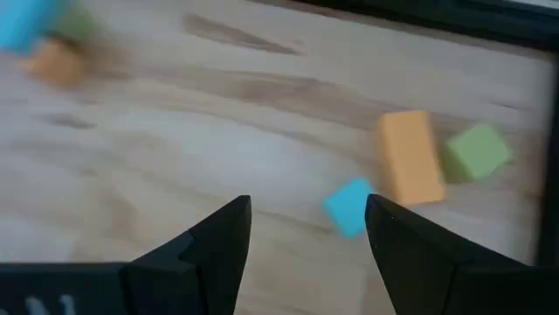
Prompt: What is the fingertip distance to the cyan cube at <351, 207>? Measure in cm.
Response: 7.9

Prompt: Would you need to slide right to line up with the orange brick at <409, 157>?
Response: yes

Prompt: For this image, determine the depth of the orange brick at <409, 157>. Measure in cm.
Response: 18.3

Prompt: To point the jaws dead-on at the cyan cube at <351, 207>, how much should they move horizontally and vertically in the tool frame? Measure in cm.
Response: 3.2 to the right, 3.6 down

